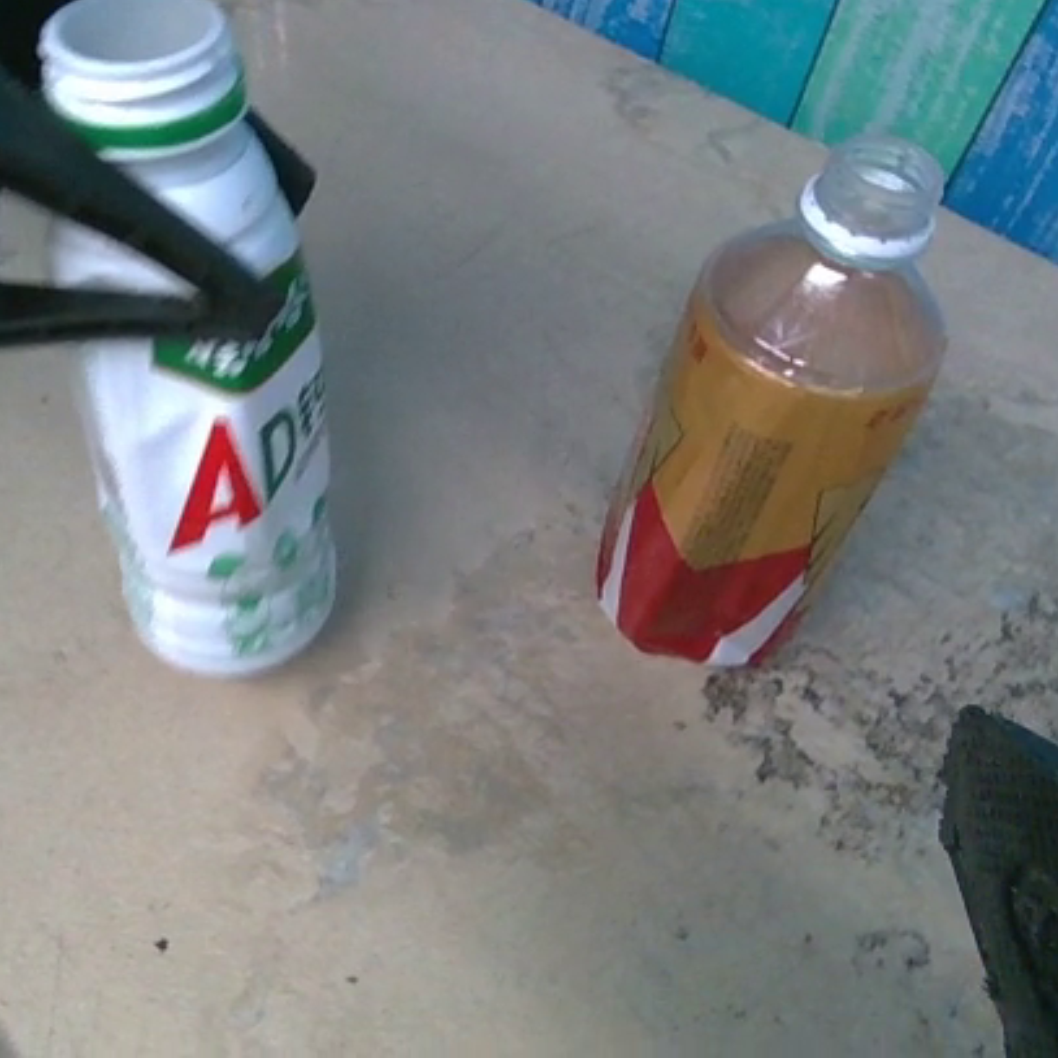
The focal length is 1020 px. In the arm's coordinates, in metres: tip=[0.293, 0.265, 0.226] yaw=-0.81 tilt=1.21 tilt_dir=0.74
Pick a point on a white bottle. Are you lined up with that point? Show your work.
White bottle: at (217, 492)
Where the gripper would land if lowered straight down: below the picture
Offset right in the picture ~ -0.051 m
Offset up in the picture ~ 0.119 m
Picture right, in the arm's axes = (cos(yaw), sin(yaw)) = (cos(-0.81), sin(-0.81)) = (0.689, -0.724)
Picture up, in the arm's axes = (-sin(yaw), cos(yaw)) = (0.724, 0.689)
Move = offset right * picture right + offset up * picture up = -0.051 * (0.689, -0.724) + 0.119 * (0.724, 0.689) = (0.051, 0.119) m
New position = tip + move = (0.293, 0.265) + (0.051, 0.119) = (0.344, 0.384) m
Length of the move = sqrt(0.051**2 + 0.119**2) = 0.129 m
Lined up (within 0.02 m)? 0.129 >= 0.02, so no
